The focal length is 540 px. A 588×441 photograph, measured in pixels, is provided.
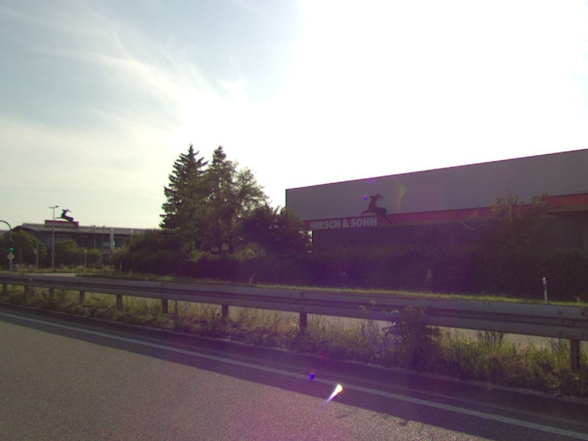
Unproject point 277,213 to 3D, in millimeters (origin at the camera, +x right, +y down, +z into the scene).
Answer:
(-1276, -547, 46033)

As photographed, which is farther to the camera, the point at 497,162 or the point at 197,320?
the point at 497,162

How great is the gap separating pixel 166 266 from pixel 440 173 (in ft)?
96.5

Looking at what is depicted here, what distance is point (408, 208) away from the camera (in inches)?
1798

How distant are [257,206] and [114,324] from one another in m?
33.0

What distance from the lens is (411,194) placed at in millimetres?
45511

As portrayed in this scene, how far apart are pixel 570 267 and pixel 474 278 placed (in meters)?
5.37

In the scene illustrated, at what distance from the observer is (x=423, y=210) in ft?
146

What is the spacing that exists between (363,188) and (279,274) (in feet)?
40.8

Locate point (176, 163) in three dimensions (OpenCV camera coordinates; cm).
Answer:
(-1492, -704, 7159)

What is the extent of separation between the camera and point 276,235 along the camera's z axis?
42.9m

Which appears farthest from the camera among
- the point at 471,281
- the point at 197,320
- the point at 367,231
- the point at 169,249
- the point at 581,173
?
the point at 169,249

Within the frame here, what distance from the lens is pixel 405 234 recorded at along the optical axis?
4597 cm

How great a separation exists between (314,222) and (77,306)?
135 ft

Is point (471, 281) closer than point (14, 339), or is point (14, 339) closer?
point (14, 339)

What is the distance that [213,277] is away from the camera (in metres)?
50.2

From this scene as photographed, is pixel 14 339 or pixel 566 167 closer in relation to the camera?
pixel 14 339

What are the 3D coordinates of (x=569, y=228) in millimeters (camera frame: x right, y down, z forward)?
(19062, 536, 35684)

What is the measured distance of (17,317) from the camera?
13963 millimetres

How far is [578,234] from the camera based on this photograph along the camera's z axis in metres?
35.3

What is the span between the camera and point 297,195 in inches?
2203

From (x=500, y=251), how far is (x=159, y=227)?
5015cm

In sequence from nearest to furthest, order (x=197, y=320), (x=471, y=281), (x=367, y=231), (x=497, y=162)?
(x=197, y=320), (x=471, y=281), (x=497, y=162), (x=367, y=231)
